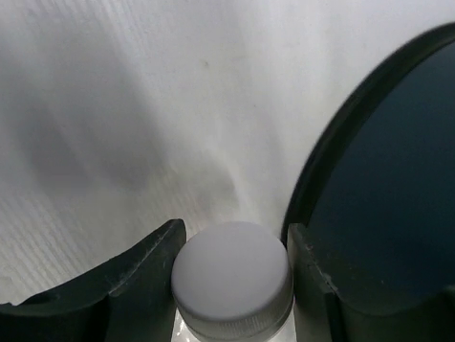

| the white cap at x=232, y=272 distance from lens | 12.1 cm |
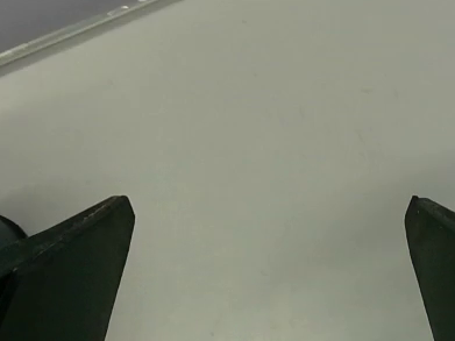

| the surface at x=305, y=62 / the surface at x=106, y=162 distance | 23.1 cm |
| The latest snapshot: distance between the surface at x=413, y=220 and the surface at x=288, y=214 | 25.9 cm |
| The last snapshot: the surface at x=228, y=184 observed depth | 43.1 cm |
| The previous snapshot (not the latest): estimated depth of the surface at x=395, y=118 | 17.3 cm |
